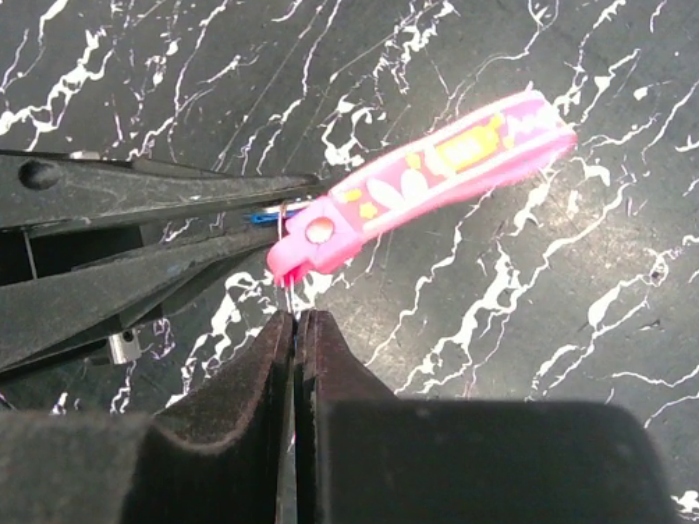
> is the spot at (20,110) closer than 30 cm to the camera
No
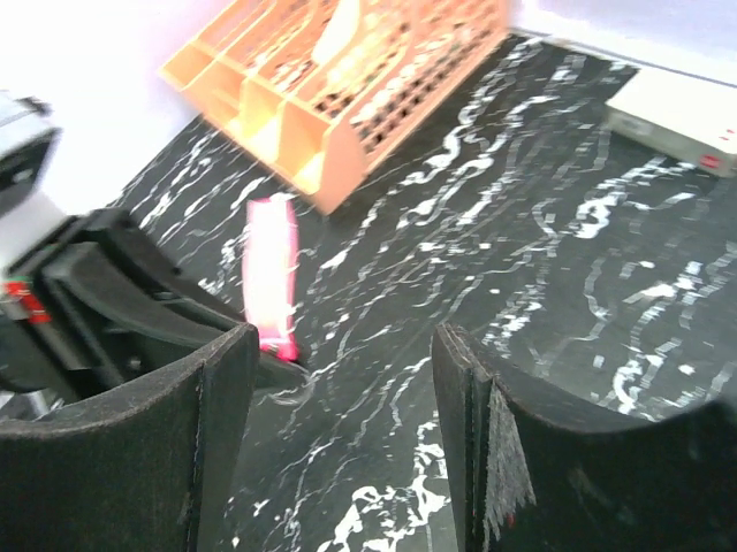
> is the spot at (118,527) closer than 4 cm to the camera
No
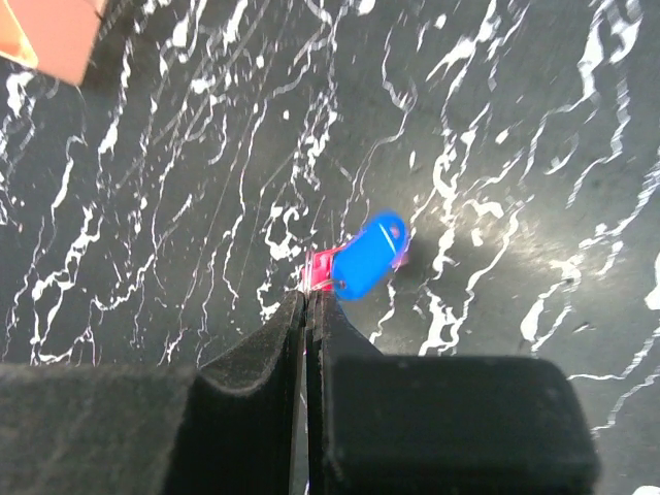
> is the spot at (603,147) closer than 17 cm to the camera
No
